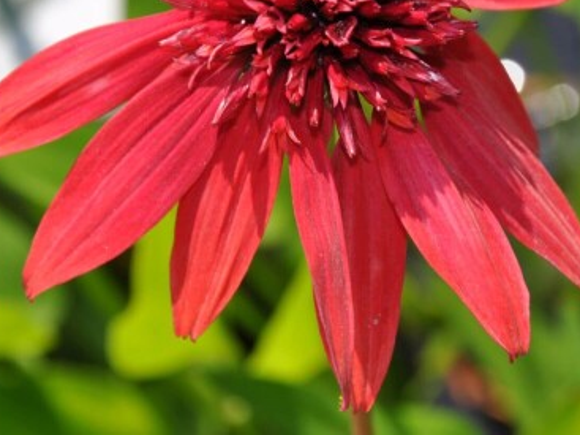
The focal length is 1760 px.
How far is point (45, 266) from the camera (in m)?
0.219
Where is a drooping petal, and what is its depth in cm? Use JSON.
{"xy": [369, 269], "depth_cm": 22.2}
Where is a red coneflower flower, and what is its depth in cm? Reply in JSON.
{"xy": [313, 97], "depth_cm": 23.3}
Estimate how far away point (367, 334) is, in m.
0.219
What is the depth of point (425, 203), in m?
0.224
